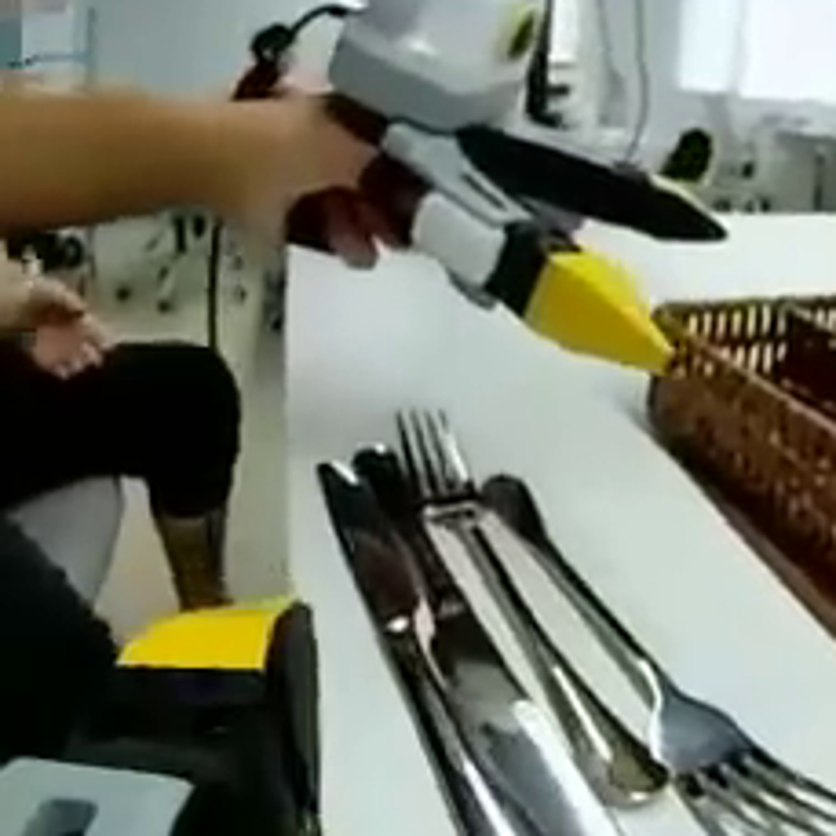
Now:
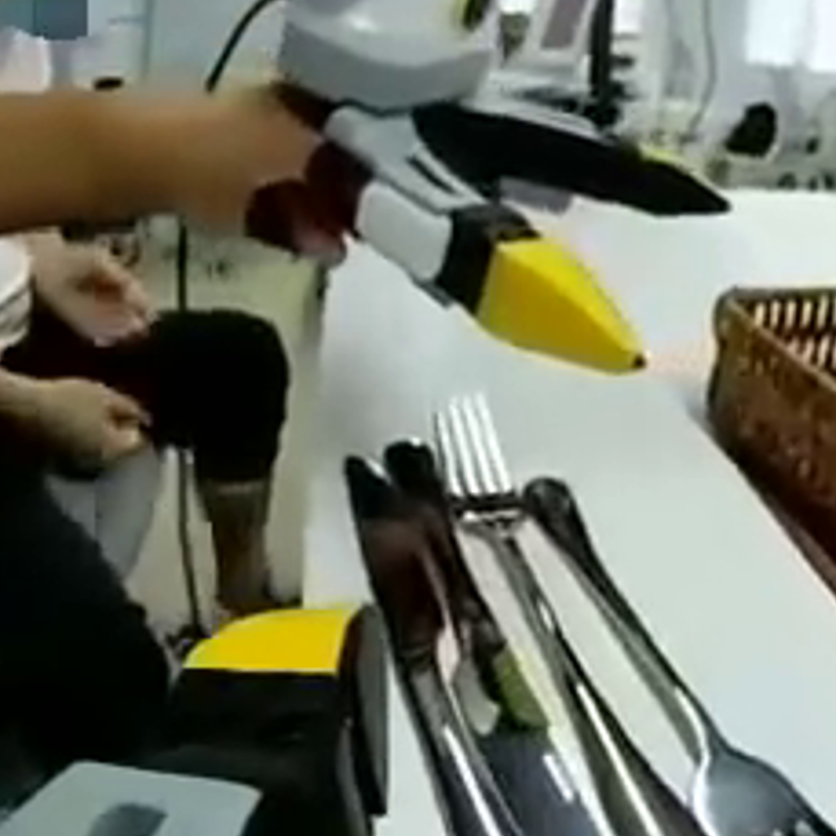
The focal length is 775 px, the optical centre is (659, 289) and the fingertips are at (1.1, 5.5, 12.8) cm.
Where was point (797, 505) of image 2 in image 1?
[732, 491]
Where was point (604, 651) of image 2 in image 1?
[563, 619]
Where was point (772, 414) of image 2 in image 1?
[708, 412]
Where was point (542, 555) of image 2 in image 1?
[504, 540]
